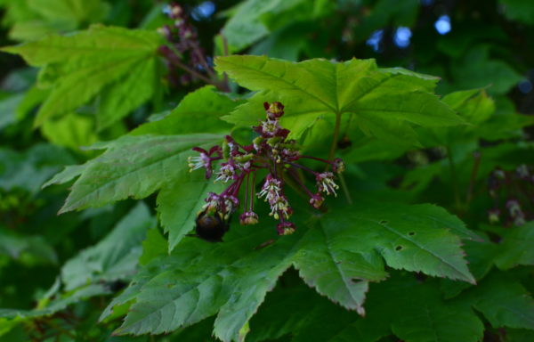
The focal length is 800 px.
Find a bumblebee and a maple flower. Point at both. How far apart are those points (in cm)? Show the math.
Bumblebee: at (211, 225), depth: about 27.3 cm
Maple flower: at (204, 159), depth: about 26.9 cm
Difference across the image: about 2.3 cm
Depth difference = 27.3 - 26.9 = 0.4 cm
Distance = sqrt(difference across the image^2 + depth difference^2) = sqrt(2.3^2 + 0.4^2) = 2.3 cm
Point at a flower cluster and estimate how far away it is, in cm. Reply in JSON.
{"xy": [265, 159], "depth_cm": 26.7}
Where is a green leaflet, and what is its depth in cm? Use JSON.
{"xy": [336, 93], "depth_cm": 26.6}
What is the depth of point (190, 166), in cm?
27.0
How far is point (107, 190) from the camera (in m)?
0.263
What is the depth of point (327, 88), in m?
0.264
